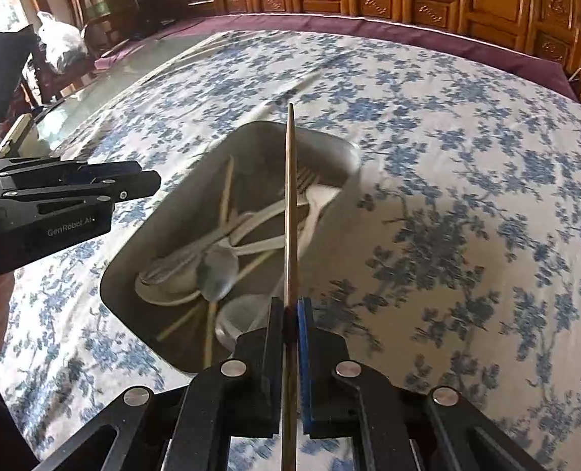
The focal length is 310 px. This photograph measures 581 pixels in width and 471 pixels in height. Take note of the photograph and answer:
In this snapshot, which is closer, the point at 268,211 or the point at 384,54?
the point at 268,211

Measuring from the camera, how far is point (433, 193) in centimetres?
27.0

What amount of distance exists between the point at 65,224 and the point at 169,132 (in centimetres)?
32.0

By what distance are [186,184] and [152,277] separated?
0.08 metres

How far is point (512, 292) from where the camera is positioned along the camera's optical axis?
0.658 feet

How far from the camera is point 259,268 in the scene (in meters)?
0.24

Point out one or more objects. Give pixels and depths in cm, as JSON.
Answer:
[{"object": "bag", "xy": [59, 38], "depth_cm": 116.8}, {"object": "tray", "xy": [335, 156], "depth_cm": 25.9}]

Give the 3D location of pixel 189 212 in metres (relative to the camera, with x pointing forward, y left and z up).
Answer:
(0.253, 0.085, 0.019)

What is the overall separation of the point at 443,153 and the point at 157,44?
2.813 feet

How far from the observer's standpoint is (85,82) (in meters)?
1.35

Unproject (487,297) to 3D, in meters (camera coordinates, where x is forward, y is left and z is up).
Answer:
(0.203, -0.152, -0.049)

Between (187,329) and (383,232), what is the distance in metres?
0.17

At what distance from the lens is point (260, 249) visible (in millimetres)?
239

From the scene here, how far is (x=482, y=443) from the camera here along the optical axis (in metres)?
0.05

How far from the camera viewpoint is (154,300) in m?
0.21

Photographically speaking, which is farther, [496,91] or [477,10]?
[477,10]

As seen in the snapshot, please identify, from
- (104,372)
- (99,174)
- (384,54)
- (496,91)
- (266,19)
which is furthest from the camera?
(266,19)

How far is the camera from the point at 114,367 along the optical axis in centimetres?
20.6
